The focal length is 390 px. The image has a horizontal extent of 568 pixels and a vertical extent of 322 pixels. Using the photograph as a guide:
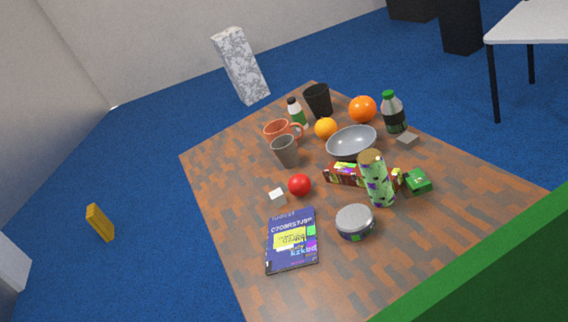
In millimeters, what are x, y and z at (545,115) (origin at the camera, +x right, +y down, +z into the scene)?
(1256, -218, 1883)

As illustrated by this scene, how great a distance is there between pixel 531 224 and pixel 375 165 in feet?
1.638

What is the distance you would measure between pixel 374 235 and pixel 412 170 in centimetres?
18.9

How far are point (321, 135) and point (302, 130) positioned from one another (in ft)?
0.233

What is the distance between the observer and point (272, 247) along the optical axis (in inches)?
35.02

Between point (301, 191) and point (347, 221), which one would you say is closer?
point (347, 221)

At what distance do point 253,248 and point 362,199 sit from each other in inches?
11.11

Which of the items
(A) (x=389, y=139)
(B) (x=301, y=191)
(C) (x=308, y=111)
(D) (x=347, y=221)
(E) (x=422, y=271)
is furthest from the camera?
(C) (x=308, y=111)

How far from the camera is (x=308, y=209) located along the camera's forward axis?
94.8 centimetres

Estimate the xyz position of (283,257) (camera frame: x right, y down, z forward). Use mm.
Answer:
(-1, 210, 853)

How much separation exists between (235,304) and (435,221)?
3.742 feet

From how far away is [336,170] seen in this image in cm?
98.3

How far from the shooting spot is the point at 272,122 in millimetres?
1233

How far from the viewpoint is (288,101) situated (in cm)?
124.3

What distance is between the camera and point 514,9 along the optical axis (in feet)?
6.090

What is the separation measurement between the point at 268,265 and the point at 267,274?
0.019 metres

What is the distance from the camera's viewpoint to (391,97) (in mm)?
1006

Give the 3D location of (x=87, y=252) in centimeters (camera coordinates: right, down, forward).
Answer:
(-123.6, 57.8, 246.7)

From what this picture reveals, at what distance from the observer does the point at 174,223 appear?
2357 mm

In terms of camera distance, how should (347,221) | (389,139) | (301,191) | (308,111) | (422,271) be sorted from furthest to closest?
(308,111) > (389,139) > (301,191) > (347,221) > (422,271)

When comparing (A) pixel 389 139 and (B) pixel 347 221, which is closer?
(B) pixel 347 221

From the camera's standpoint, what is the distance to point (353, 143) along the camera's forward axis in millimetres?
1109
